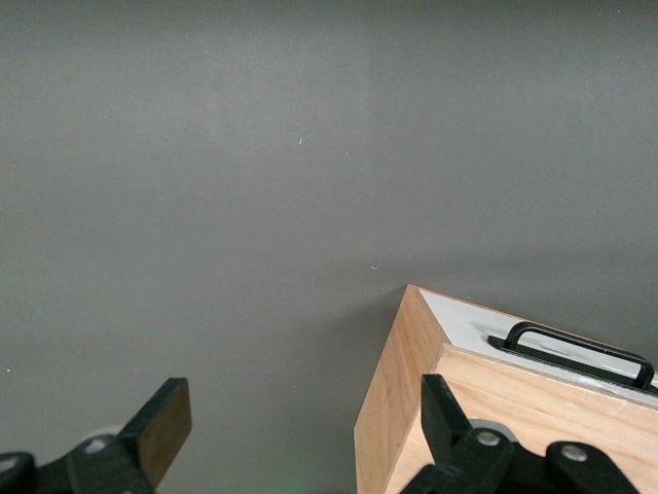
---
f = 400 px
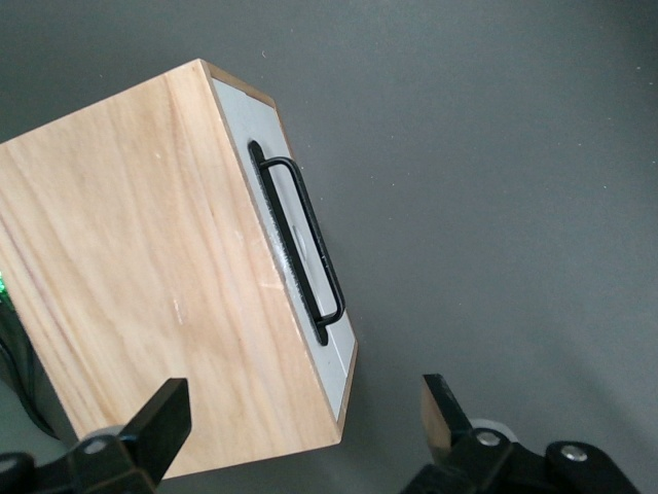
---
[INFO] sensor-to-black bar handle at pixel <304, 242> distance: 42.0 centimeters
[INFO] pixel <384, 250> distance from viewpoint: 52.8 centimeters
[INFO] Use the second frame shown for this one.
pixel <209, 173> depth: 31.9 centimeters
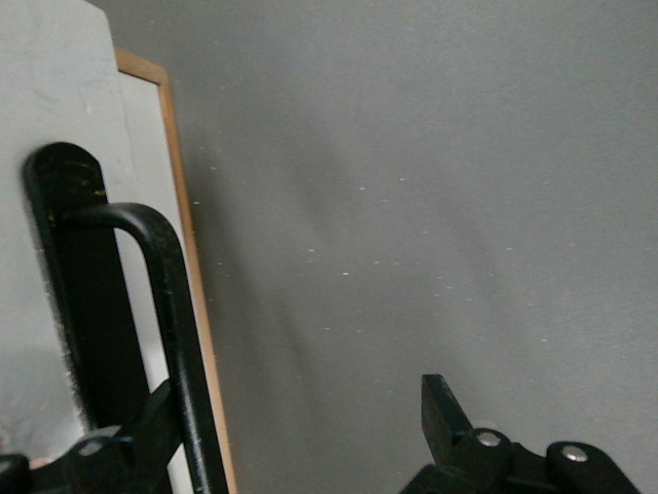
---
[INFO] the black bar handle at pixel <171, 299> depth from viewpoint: 12.2 centimeters
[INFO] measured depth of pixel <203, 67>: 27.1 centimeters
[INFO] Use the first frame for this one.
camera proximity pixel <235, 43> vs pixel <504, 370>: pixel <504, 370>
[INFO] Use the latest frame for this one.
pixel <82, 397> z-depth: 14.1 centimeters
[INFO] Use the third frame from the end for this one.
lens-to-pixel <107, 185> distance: 56.4 centimeters
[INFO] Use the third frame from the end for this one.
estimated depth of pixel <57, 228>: 57.9 centimeters
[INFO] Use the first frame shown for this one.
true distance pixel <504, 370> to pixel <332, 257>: 27.9 centimeters
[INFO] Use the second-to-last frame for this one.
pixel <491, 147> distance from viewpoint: 48.5 centimeters
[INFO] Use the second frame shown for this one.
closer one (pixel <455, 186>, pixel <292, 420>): pixel <292, 420>
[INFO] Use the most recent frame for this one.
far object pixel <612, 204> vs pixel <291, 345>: pixel <291, 345>
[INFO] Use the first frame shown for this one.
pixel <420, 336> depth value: 45.5 centimeters
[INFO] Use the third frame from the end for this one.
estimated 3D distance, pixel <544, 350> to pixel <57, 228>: 67.6 centimeters
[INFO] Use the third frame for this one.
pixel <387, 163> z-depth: 26.1 centimeters
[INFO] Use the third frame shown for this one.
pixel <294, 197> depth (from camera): 27.7 centimeters
